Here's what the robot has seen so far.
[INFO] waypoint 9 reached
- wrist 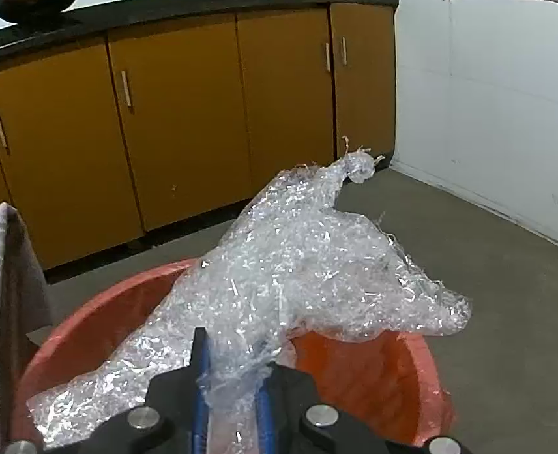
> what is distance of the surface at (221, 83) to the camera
About 1195 mm.
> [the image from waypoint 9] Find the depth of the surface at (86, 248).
About 1157 mm.
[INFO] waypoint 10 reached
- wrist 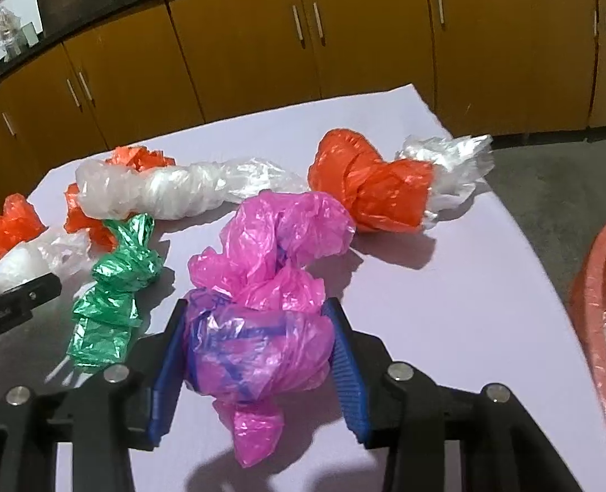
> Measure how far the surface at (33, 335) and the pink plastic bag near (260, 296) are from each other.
About 221 mm.
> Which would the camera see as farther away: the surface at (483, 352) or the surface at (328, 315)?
The surface at (483, 352).
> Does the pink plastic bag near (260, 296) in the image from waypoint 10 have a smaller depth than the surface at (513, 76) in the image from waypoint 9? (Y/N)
Y.
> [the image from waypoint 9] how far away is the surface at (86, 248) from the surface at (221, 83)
About 675 mm.
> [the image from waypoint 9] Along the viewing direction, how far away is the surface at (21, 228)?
About 487 mm.
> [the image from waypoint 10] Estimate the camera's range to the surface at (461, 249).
About 201 mm.
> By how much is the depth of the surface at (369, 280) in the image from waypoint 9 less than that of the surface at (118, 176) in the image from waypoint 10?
119 mm.
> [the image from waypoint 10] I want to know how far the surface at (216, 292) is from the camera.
About 121 mm.
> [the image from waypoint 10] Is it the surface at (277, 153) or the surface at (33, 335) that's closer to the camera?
The surface at (33, 335).
